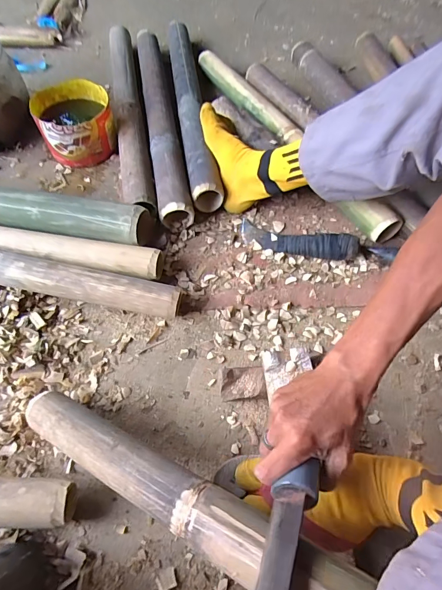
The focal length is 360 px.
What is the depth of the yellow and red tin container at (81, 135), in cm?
76.1
